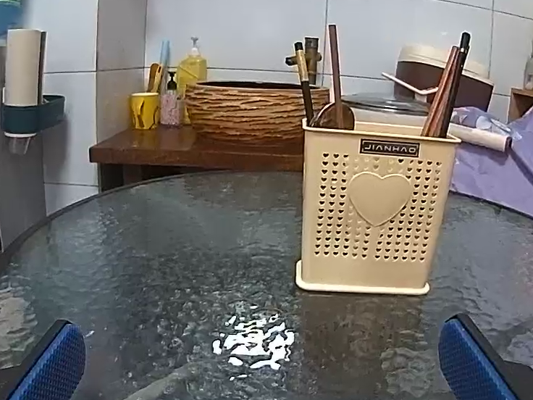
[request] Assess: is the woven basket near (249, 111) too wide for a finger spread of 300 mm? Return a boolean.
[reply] False
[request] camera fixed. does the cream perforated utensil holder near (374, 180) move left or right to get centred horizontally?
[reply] Left
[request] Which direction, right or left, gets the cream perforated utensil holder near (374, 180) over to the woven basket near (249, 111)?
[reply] Left
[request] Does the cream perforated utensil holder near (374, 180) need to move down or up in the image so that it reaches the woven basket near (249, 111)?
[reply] Up
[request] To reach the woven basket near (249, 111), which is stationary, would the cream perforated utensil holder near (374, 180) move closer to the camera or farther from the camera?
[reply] Farther
